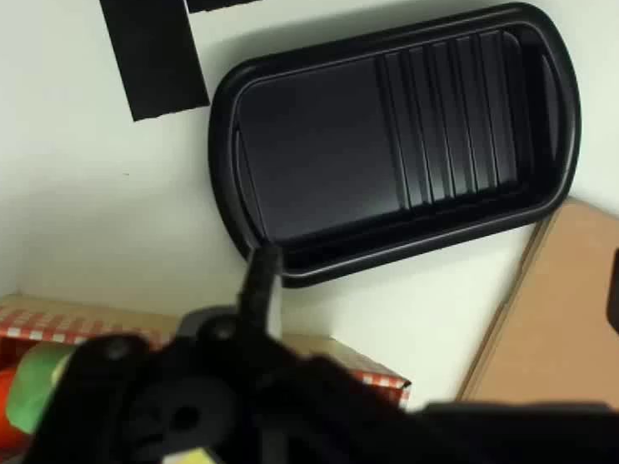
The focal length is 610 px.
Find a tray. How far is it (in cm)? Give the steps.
Location: (394, 136)
Opposite edges: (212, 187), (579, 105)
Size in the image = sqrt((579 - 212)^2 + (187 - 105)^2) = 376 px
Real size: about 25.4 cm
Distance = focal length * real size / size in the image = 610 * 25.4 / 376 = 41.2 cm
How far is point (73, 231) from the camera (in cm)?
40.1
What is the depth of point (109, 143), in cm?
39.5
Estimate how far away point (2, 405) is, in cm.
35.8
